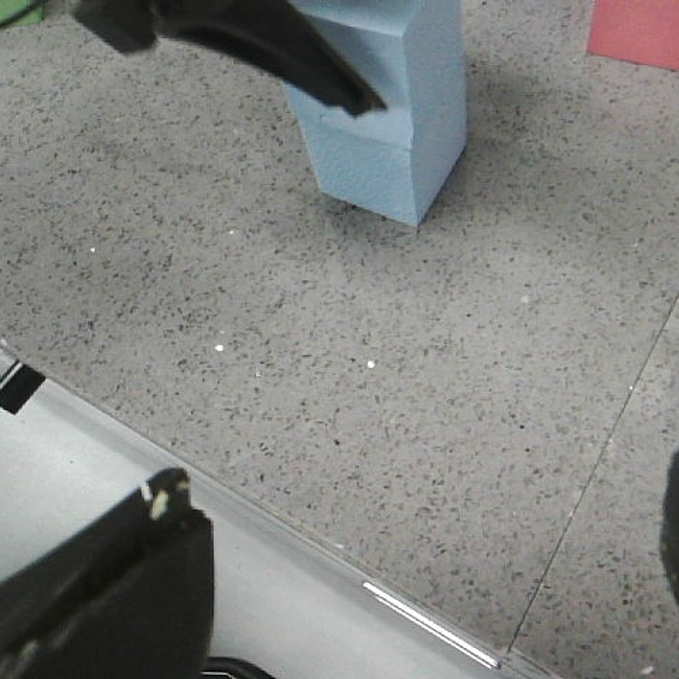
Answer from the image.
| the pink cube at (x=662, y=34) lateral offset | 126 mm right. |
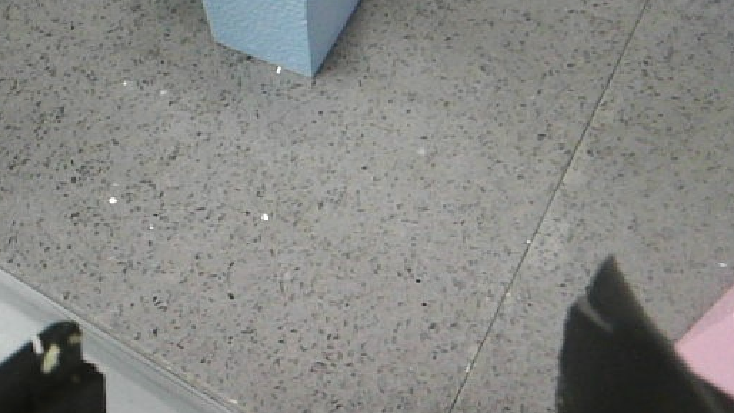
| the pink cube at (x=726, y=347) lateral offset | 137 mm right. |
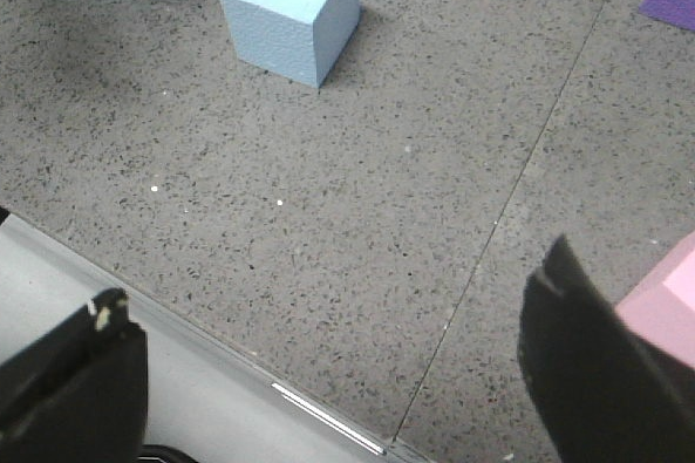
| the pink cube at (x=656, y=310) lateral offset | 138 mm right. |
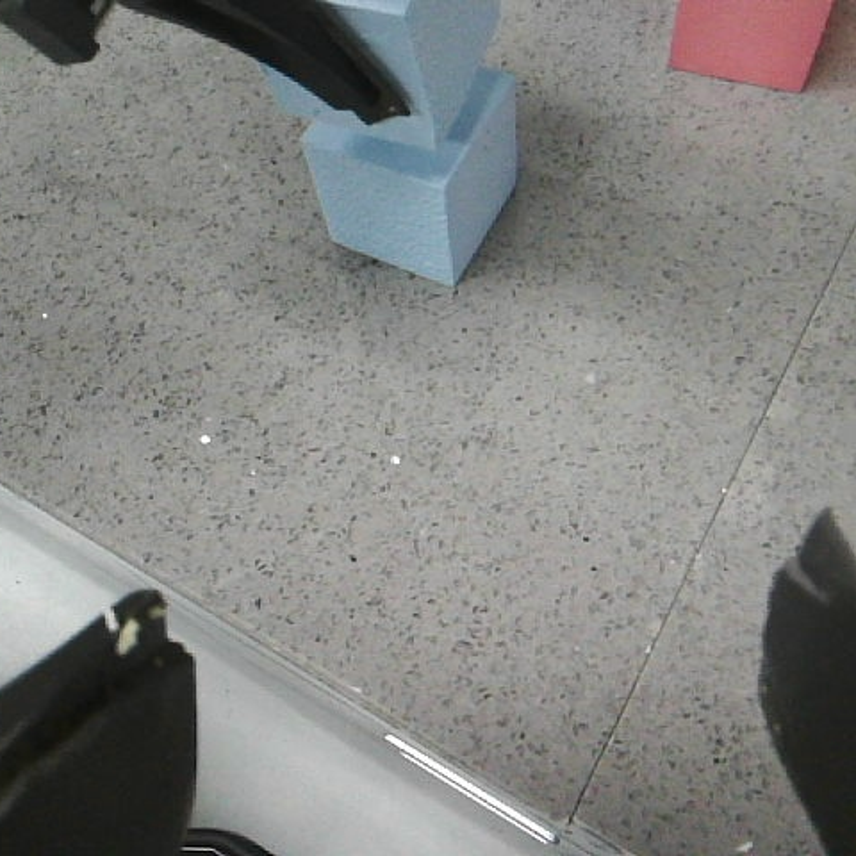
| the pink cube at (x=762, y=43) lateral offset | 126 mm right. |
